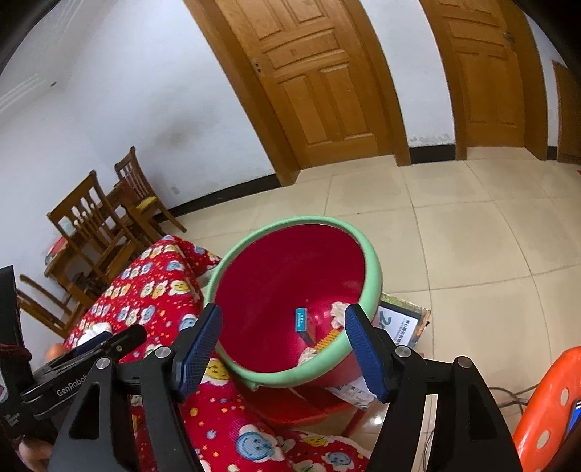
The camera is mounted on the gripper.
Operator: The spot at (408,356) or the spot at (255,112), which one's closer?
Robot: The spot at (408,356).
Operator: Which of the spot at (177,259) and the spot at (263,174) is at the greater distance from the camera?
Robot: The spot at (263,174).
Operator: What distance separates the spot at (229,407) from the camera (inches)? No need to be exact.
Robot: 6 inches.
